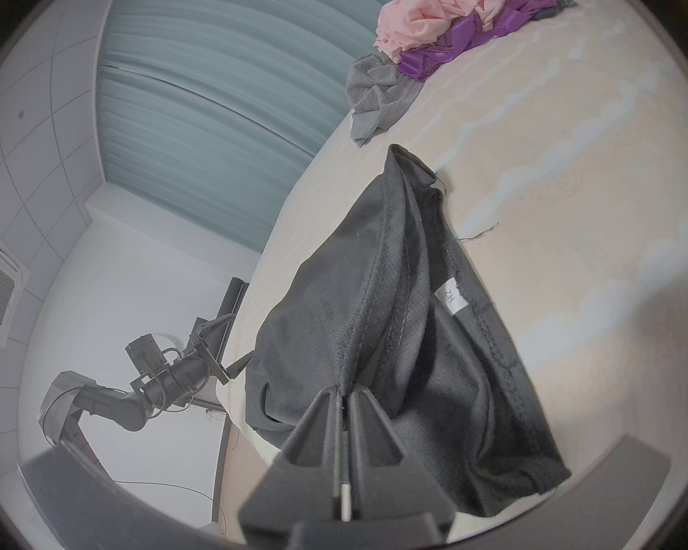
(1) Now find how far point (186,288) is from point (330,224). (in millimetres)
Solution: Looks like 2661 millimetres.
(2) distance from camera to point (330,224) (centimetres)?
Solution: Estimated at 30.5 centimetres.
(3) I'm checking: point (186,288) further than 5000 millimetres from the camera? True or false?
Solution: False.
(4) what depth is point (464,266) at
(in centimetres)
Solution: 9.6 centimetres from the camera.
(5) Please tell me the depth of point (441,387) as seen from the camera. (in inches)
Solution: Depth: 3.1 inches.
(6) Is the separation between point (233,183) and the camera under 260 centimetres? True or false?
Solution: True.
